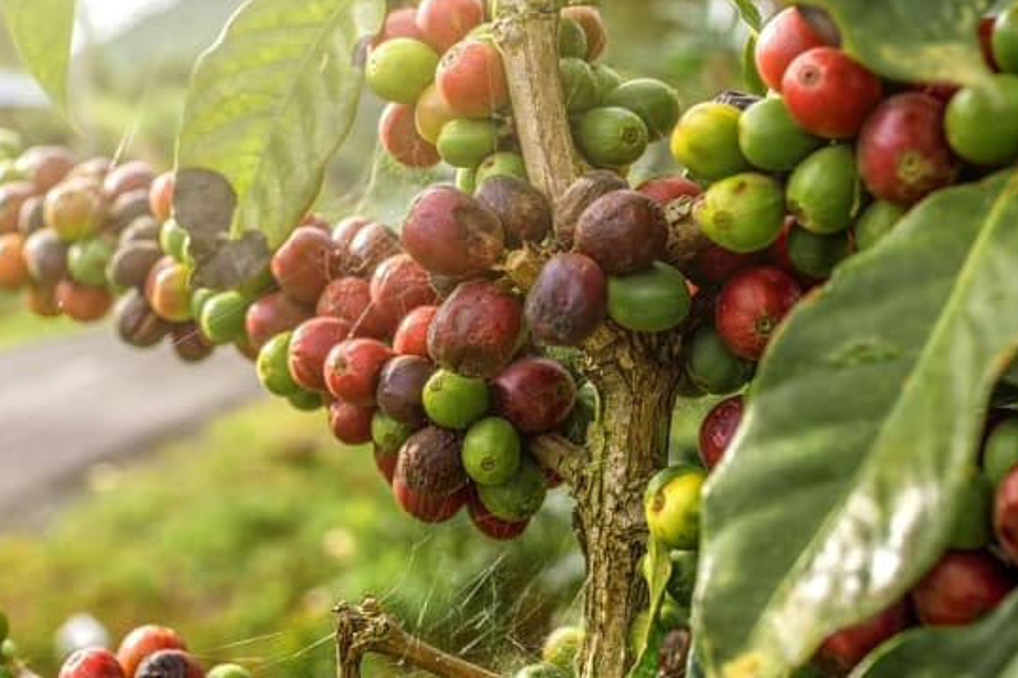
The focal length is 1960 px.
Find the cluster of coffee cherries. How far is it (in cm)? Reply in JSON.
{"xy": [422, 352], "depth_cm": 32.4}
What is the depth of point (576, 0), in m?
0.345
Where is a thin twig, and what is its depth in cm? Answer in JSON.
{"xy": [405, 650], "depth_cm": 32.4}
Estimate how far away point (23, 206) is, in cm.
42.7
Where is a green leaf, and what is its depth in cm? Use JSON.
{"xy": [864, 427], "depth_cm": 24.9}
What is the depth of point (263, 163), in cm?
34.2
